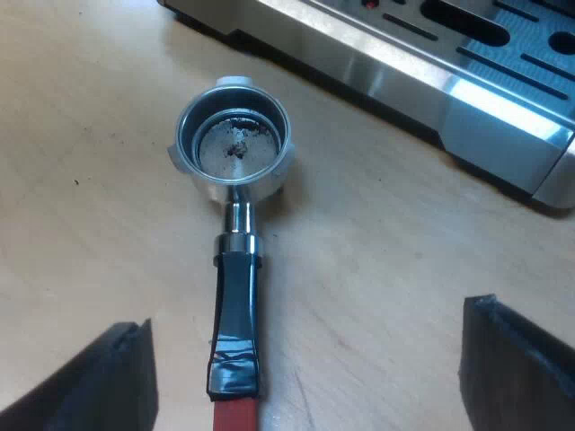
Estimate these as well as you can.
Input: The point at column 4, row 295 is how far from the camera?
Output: 31.0 cm
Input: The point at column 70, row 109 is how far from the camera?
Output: 37.2 cm
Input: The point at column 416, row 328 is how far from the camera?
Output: 29.9 cm
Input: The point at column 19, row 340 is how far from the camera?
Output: 29.7 cm
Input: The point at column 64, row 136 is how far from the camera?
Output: 36.2 cm
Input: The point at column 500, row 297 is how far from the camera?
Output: 30.7 cm
